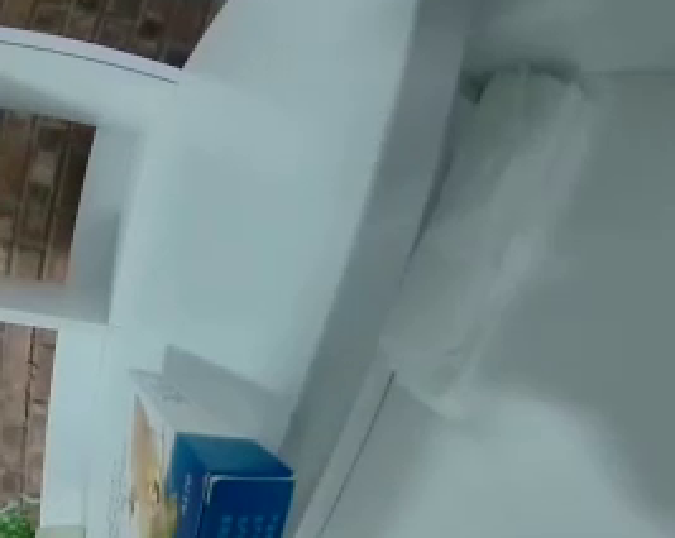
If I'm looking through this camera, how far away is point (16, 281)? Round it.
43 cm
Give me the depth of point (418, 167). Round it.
9 cm
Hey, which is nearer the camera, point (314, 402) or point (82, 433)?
point (314, 402)
